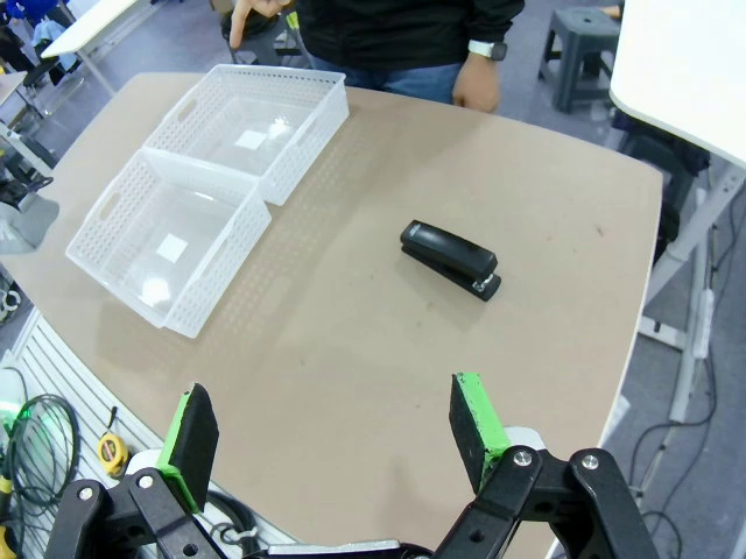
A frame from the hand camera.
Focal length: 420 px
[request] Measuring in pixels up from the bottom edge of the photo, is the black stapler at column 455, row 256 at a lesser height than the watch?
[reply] Yes.
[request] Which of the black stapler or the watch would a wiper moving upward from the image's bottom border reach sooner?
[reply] The black stapler.
